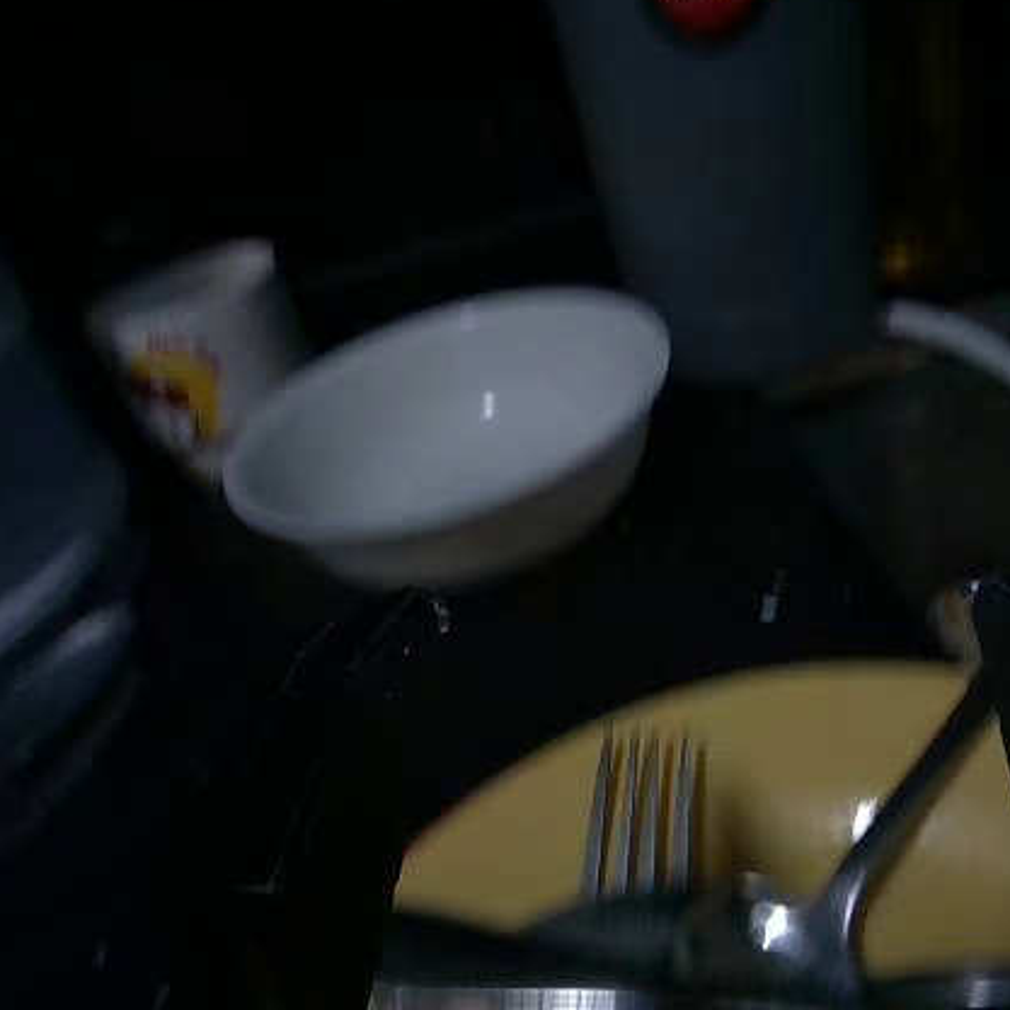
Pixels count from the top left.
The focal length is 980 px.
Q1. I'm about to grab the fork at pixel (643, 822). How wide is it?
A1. 2.2cm

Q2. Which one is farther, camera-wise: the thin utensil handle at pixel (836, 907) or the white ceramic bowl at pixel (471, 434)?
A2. The white ceramic bowl

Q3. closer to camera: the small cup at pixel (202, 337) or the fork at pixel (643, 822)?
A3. The fork

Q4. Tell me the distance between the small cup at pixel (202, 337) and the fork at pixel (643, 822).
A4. 27.6cm

